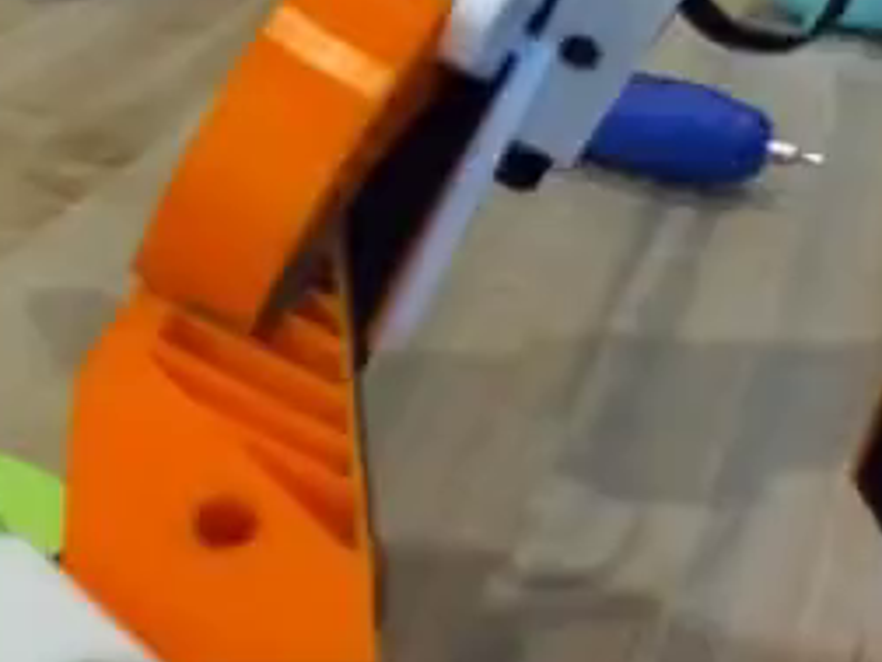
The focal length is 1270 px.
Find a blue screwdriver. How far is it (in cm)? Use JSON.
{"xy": [684, 134], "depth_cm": 58.8}
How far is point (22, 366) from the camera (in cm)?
45.5
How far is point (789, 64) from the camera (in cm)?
74.8
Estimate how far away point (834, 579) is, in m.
0.408
